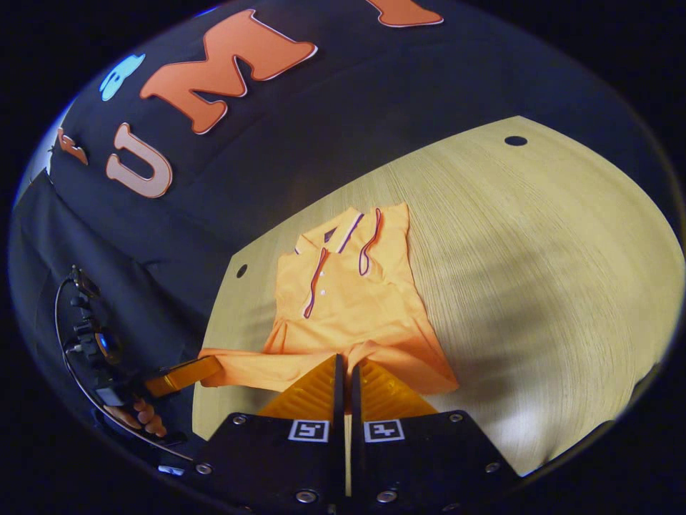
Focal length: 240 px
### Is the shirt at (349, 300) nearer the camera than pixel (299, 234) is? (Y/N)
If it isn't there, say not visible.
Y

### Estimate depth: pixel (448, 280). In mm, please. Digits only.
265

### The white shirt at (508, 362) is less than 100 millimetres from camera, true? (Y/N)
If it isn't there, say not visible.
not visible

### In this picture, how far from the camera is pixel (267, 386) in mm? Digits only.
202

